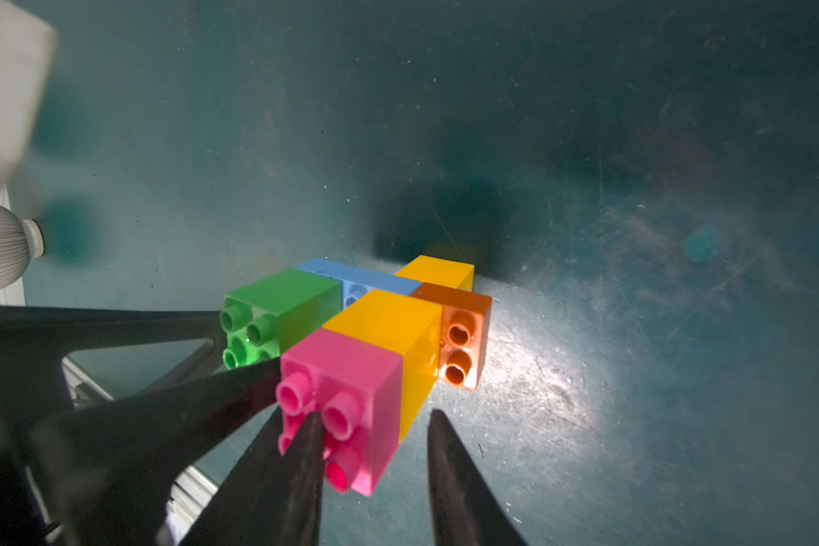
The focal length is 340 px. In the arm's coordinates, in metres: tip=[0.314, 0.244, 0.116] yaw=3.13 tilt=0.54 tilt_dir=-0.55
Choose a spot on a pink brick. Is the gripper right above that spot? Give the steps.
Pink brick: at (341, 381)
Spot straight below the gripper: (366, 434)
Offset right in the picture ~ -0.002 m
Offset up in the picture ~ 0.020 m
Picture right, in the arm's axes = (cos(yaw), sin(yaw)) = (cos(3.13), sin(3.13)) = (-1.000, 0.012)
Picture up, in the arm's axes = (-sin(yaw), cos(yaw)) = (-0.012, -1.000)
Move = offset right * picture right + offset up * picture up = -0.002 * (-1.000, 0.012) + 0.020 * (-0.012, -1.000) = (0.002, -0.020) m
Target = tip + move = (0.314, 0.244) + (0.002, -0.020) = (0.316, 0.224) m
Distance to move = sqrt(0.002**2 + (-0.020)**2) = 0.02010 m
Lined up (within 0.02 m)? 0.02010 >= 0.02, so no
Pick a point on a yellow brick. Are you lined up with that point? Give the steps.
Yellow brick: at (427, 269)
Spot straight below the gripper: (366, 434)
Offset right in the picture ~ -0.008 m (measured in the arm's xy plane; from this camera angle, the point appears right of the landing spot)
Offset up in the picture ~ 0.025 m
Picture right, in the arm's axes = (cos(yaw), sin(yaw)) = (cos(3.13), sin(3.13)) = (-1.000, 0.012)
Picture up, in the arm's axes = (-sin(yaw), cos(yaw)) = (-0.012, -1.000)
Move = offset right * picture right + offset up * picture up = -0.008 * (-1.000, 0.012) + 0.025 * (-0.012, -1.000) = (0.008, -0.025) m
Target = tip + move = (0.314, 0.244) + (0.008, -0.025) = (0.322, 0.219) m
Distance to move = sqrt(0.008**2 + (-0.025)**2) = 0.026 m
Lined up (within 0.02 m)? 0.026 >= 0.02, so no
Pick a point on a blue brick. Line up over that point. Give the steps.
Blue brick: at (358, 279)
Spot straight below the gripper: (366, 434)
Offset right in the picture ~ -0.032 m
Offset up in the picture ~ 0.024 m
Picture right, in the arm's axes = (cos(yaw), sin(yaw)) = (cos(3.13), sin(3.13)) = (-1.000, 0.012)
Picture up, in the arm's axes = (-sin(yaw), cos(yaw)) = (-0.012, -1.000)
Move = offset right * picture right + offset up * picture up = -0.032 * (-1.000, 0.012) + 0.024 * (-0.012, -1.000) = (0.032, -0.024) m
Target = tip + move = (0.314, 0.244) + (0.032, -0.024) = (0.346, 0.220) m
Distance to move = sqrt(0.032**2 + (-0.024)**2) = 0.040 m
Lined up to begin with (within 0.02 m)? 0.040 >= 0.02, so no
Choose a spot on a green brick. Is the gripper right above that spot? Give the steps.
Green brick: at (275, 310)
Spot straight below the gripper: (366, 434)
Offset right in the picture ~ -0.046 m
Offset up in the picture ~ 0.020 m
Picture right, in the arm's axes = (cos(yaw), sin(yaw)) = (cos(3.13), sin(3.13)) = (-1.000, 0.012)
Picture up, in the arm's axes = (-sin(yaw), cos(yaw)) = (-0.012, -1.000)
Move = offset right * picture right + offset up * picture up = -0.046 * (-1.000, 0.012) + 0.020 * (-0.012, -1.000) = (0.046, -0.021) m
Target = tip + move = (0.314, 0.244) + (0.046, -0.021) = (0.360, 0.223) m
Distance to move = sqrt(0.046**2 + (-0.021)**2) = 0.051 m
Lined up (within 0.02 m)? 0.051 >= 0.02, so no
